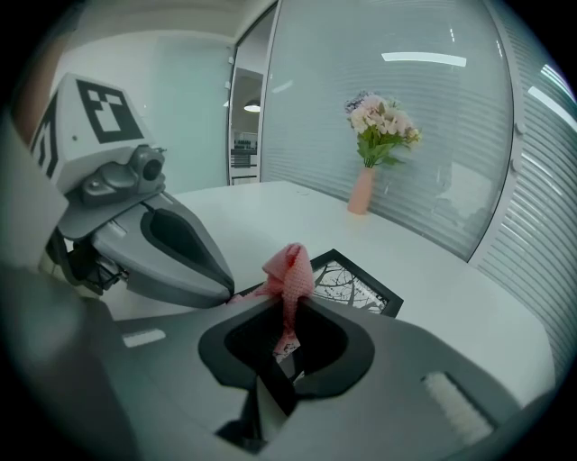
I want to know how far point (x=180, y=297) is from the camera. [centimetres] 7 centimetres.
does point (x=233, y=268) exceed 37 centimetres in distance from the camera No.
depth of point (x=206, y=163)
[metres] 1.28 metres.
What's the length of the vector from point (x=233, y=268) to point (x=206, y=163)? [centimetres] 160 centimetres.
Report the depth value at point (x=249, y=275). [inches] 6 inches.
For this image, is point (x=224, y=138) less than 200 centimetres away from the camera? Yes.
